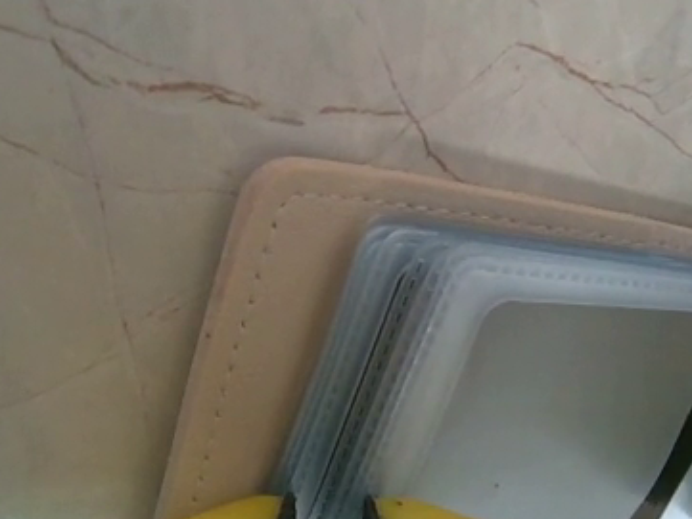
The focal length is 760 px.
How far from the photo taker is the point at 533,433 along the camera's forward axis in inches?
4.13

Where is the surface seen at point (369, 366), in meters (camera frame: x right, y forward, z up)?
(0.003, 0.085, -0.012)

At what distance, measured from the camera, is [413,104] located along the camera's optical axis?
81mm

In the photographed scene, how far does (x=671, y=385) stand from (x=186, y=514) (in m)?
0.071

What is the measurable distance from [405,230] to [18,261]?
0.040 meters

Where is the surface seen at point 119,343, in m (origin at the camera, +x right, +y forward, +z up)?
(-0.024, 0.081, -0.009)

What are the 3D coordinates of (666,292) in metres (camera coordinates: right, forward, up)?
(0.042, 0.101, -0.004)

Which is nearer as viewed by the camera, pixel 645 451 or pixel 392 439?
pixel 392 439

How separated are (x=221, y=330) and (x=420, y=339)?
2.2cm

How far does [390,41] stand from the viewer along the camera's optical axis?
0.077 meters

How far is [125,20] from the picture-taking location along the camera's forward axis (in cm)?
6.5

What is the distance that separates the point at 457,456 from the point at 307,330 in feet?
0.100

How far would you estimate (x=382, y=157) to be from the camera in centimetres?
8.3

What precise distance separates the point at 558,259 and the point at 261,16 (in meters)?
0.046

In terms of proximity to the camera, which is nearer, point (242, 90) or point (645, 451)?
point (242, 90)

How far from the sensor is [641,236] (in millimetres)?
105

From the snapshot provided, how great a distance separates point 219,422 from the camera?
86 millimetres

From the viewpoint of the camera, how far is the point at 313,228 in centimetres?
8.1

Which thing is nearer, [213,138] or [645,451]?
[213,138]

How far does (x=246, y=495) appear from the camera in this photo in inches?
3.59

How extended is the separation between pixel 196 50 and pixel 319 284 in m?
0.028
